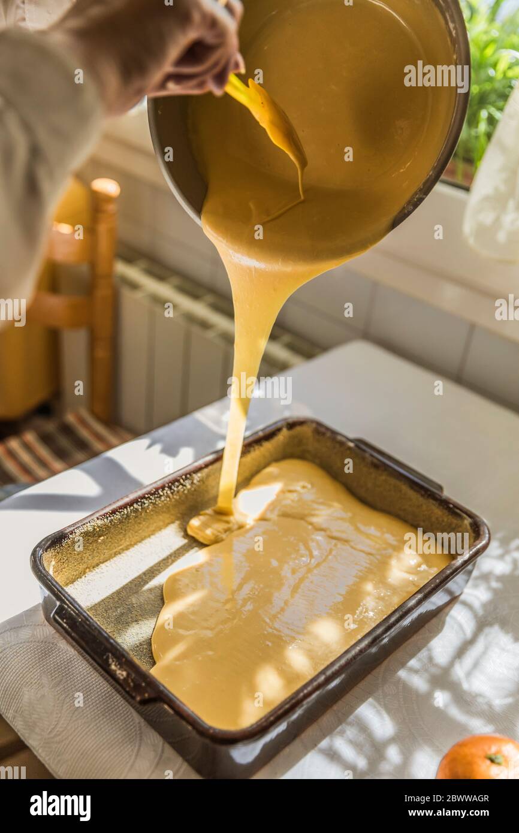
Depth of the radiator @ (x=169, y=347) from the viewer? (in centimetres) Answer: 217.0cm
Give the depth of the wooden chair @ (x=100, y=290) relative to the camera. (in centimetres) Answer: 201.7cm
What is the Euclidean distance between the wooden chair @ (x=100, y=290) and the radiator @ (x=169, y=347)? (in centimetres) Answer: 20.6cm
